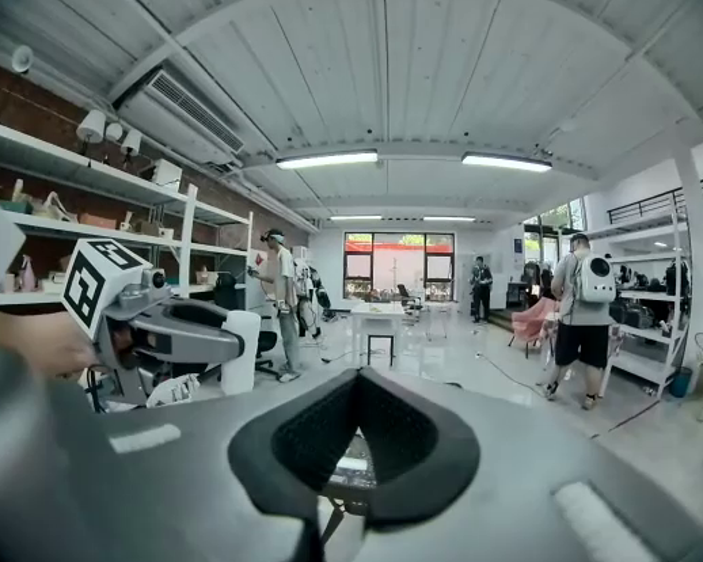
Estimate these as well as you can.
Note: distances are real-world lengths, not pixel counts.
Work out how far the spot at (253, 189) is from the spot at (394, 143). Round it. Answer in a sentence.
That's roughly 2.2 m.

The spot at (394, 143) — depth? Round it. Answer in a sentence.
It's 2.2 m away.

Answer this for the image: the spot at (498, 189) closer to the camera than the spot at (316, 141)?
nope

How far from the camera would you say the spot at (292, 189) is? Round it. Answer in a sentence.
It's about 3.8 m away.

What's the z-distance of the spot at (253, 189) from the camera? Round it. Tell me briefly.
2.8 m or so.

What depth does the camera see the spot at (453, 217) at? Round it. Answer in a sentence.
I'd estimate 4.1 m.

